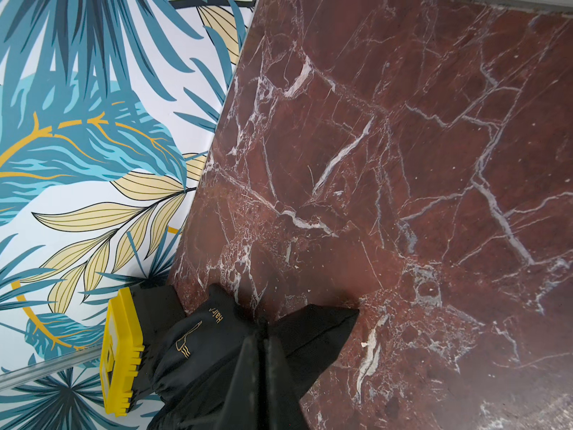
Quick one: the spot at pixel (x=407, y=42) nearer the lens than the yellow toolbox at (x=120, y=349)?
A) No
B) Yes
B)
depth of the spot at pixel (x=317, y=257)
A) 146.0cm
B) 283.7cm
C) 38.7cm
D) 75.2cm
C)
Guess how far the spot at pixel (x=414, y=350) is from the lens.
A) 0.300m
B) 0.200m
A)
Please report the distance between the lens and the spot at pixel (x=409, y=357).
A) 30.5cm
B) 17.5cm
A)
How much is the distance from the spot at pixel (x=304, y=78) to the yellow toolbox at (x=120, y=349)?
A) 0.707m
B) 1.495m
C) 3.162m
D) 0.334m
A)
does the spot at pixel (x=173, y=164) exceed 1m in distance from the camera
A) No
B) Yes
A)
